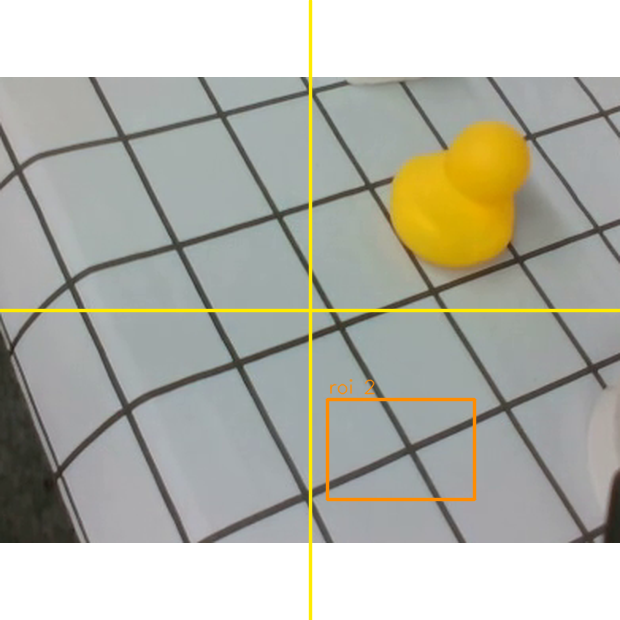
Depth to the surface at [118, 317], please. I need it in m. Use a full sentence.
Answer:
Looking through the camera, the surface at [118, 317] is about 0.329 m away.
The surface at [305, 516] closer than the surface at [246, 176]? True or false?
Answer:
True.
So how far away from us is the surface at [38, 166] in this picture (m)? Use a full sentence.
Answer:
The z-distance from the camera to the surface at [38, 166] is 0.351 m.
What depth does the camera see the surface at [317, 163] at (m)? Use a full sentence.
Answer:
The range from the camera to the surface at [317, 163] is 0.383 m.
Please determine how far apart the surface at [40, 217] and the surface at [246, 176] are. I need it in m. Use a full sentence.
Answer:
The surface at [40, 217] and the surface at [246, 176] are 0.080 m apart.
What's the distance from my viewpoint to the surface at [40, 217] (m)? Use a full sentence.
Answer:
Looking through the camera, the surface at [40, 217] is about 0.345 m away.
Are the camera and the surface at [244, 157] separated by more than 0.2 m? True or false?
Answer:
True.
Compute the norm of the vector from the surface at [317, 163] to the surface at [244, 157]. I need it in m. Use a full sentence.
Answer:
The distance separating the surface at [317, 163] and the surface at [244, 157] is roughly 0.030 m.
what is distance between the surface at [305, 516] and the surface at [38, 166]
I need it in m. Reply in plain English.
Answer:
Straight-line distance, the surface at [305, 516] to the surface at [38, 166]: 0.160 m.
